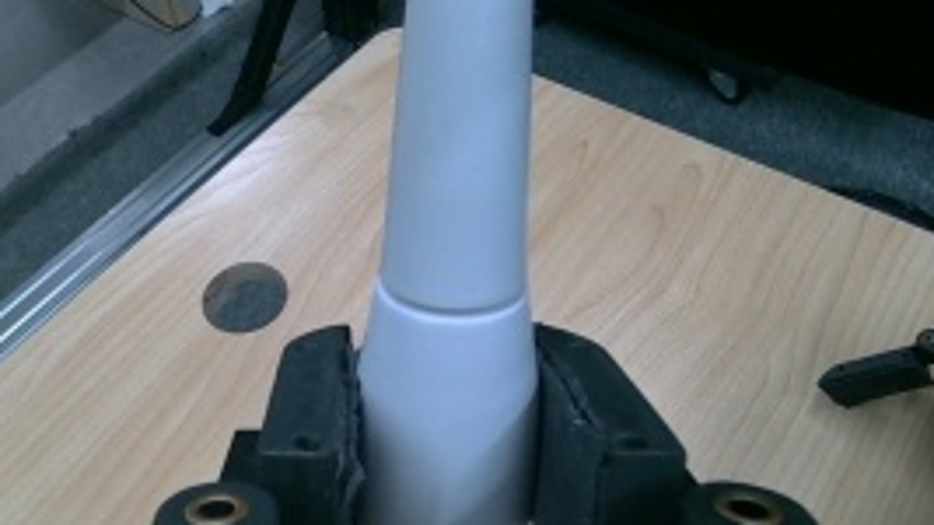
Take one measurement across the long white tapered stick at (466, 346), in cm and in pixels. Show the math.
Actual size ≈ 2.0 cm
Edge pixels: (365, 343), (533, 349)
Size in the image = √((533 - 365)² + (349 - 343)²) = 168 px
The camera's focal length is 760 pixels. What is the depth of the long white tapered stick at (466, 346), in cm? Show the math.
Depth = focal length × actual size / size in the image = 760 × 2.0 / 168 = 9.0 cm
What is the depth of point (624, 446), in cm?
7.7
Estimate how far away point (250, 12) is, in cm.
154.1
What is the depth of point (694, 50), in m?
1.244
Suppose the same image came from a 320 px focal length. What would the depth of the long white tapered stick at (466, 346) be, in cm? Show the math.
Depth = focal length × actual size / size in the image = 320 × 2.0 / 168 = 3.8 cm
